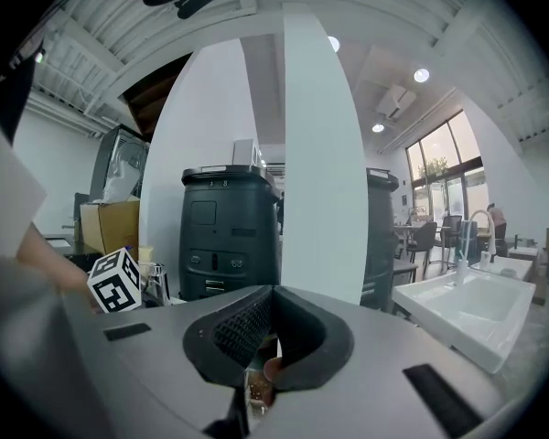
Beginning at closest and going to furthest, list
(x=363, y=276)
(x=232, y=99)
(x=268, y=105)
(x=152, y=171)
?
(x=363, y=276)
(x=152, y=171)
(x=232, y=99)
(x=268, y=105)

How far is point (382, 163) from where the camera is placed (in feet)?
15.382

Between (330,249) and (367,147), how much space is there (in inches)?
257.40

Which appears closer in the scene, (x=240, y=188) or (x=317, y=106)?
(x=317, y=106)

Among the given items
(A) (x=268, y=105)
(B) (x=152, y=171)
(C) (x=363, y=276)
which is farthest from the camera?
(A) (x=268, y=105)

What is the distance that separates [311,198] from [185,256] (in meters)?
0.729

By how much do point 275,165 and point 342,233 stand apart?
623.1cm

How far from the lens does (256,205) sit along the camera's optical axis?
68.8cm

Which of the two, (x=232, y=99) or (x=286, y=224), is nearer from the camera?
(x=286, y=224)

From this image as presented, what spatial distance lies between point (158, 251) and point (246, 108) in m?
2.731

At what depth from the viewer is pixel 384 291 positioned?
2.114 ft

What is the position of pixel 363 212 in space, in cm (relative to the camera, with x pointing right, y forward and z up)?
(21.5, 30.1, 1.6)

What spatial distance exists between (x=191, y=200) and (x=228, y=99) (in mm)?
1656

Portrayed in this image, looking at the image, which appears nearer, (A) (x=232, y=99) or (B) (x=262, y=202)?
(B) (x=262, y=202)

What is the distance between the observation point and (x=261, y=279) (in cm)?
67.5

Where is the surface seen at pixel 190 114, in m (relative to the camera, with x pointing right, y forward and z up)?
(-0.665, 0.845, 0.839)

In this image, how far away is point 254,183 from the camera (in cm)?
68.6

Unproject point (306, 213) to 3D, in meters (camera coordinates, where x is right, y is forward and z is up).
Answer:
(0.075, 0.314, 0.014)

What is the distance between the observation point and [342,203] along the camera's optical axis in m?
0.306

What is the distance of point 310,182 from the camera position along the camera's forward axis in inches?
12.37

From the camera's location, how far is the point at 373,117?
12.444ft

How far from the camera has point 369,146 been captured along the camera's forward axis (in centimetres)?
472.8

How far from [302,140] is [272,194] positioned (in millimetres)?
447
